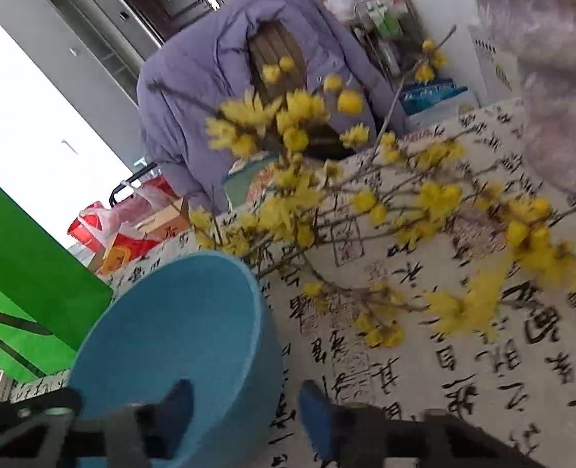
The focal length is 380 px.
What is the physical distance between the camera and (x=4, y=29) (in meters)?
1.722

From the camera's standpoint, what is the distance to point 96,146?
7.822ft

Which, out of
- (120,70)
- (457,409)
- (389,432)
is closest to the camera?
(389,432)

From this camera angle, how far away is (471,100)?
120.9cm

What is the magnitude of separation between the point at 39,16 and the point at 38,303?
3.051 m

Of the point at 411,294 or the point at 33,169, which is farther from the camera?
the point at 33,169

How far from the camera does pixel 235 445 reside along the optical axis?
13.8 cm

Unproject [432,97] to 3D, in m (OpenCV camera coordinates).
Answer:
(0.564, -0.544, 1.323)

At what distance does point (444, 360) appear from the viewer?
0.576 ft

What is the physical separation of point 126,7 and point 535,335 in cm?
481.5

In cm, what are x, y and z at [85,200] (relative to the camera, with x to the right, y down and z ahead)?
(-155.7, -31.4, 262.5)

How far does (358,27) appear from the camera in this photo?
1479mm

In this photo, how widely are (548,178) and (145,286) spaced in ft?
0.959

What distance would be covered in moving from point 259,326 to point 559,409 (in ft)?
0.482

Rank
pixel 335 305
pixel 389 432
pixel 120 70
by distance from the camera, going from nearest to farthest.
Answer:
pixel 389 432 < pixel 335 305 < pixel 120 70

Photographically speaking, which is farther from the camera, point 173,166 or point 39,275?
point 173,166

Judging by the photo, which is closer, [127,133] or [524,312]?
[524,312]

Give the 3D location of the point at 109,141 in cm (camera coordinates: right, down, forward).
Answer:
(-125.9, -72.0, 246.7)

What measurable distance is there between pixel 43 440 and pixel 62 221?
10.512 feet

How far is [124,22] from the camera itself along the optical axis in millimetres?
3413

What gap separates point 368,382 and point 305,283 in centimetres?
9.3

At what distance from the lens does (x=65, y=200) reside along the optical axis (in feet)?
8.540

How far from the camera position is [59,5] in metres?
2.463
